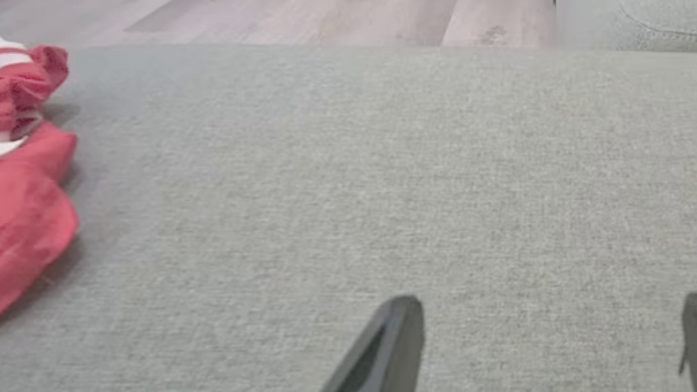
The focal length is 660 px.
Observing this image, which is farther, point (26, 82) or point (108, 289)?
point (26, 82)

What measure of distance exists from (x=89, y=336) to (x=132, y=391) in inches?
1.14

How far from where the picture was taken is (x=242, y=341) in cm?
20.0

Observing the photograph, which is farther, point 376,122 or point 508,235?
point 376,122

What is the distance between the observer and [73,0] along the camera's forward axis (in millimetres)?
1980

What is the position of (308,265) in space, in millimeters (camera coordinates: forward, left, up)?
(225, 12, -23)

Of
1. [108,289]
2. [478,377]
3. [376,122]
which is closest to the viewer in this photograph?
[478,377]

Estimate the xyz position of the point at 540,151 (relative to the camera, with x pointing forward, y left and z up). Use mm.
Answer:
(266, -78, 20)

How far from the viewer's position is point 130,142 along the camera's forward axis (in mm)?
324

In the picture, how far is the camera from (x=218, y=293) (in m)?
0.22

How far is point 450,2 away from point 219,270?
1689 mm

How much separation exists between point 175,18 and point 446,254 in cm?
168.5

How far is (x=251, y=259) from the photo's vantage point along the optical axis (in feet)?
0.76

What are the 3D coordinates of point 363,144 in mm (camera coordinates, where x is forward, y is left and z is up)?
(292, -7, 22)

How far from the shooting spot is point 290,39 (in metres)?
1.62

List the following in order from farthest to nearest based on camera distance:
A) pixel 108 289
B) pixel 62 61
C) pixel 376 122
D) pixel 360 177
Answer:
pixel 62 61 > pixel 376 122 > pixel 360 177 > pixel 108 289

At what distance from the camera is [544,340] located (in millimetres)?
179

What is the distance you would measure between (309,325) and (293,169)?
0.09 m

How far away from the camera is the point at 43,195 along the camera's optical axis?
9.73 inches

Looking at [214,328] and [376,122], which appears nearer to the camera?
[214,328]

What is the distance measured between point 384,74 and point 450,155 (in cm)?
11.0

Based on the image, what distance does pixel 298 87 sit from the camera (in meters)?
0.36

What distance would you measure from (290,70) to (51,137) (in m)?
0.13
